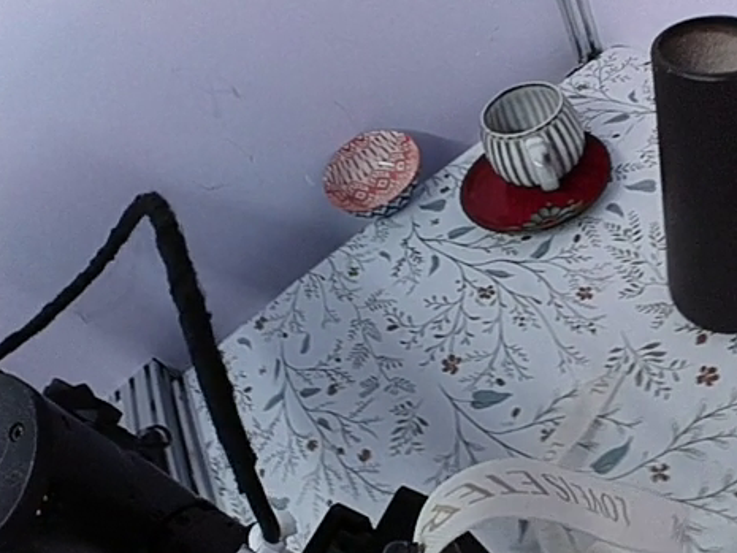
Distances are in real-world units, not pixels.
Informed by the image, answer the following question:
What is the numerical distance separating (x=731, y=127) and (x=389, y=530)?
242mm

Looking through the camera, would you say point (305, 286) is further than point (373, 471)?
Yes

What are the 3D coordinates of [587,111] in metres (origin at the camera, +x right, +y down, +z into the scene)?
(0.249, -0.192, 0.567)

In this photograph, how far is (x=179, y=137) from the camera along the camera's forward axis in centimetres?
55.3

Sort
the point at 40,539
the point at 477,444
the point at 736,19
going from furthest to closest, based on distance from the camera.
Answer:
the point at 477,444 → the point at 736,19 → the point at 40,539

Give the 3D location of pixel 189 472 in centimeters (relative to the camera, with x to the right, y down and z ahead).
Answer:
(-18.7, 20.0, 51.3)

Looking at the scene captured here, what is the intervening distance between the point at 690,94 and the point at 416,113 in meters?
0.455

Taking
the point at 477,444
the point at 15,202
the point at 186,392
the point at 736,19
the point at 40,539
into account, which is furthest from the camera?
the point at 186,392

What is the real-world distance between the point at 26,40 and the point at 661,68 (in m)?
0.544

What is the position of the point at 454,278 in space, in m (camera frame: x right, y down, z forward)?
(0.081, 0.001, 0.505)

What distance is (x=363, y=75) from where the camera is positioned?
600mm

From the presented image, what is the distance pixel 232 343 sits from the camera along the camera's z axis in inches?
24.00

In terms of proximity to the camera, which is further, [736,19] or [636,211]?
[636,211]

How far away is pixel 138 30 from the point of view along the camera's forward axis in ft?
1.563

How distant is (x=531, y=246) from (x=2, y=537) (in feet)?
1.503

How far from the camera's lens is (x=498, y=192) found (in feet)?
1.749

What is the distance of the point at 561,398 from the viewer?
37.3 cm

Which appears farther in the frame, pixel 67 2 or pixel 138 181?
pixel 138 181

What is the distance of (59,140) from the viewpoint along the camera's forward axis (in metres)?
0.497

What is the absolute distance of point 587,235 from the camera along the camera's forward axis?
45.8 cm

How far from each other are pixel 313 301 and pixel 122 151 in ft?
0.876

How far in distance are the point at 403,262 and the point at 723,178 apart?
34.9 cm

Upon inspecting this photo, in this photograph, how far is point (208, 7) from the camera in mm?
493
